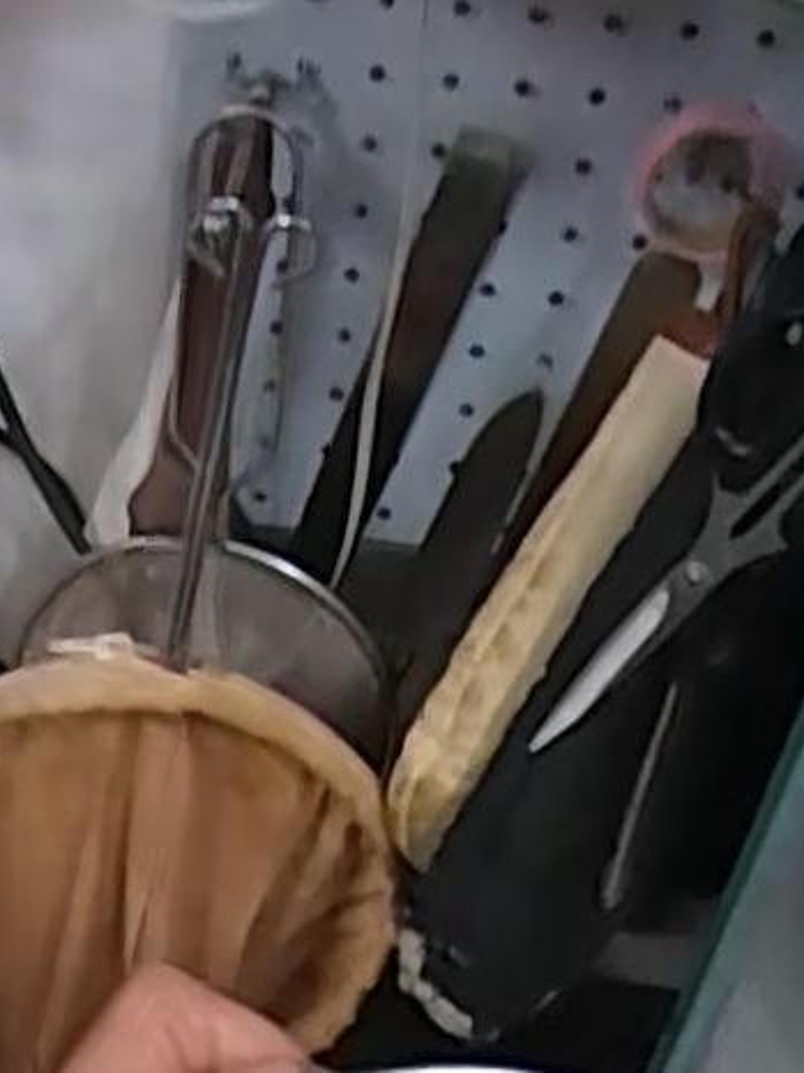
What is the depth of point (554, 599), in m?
0.50
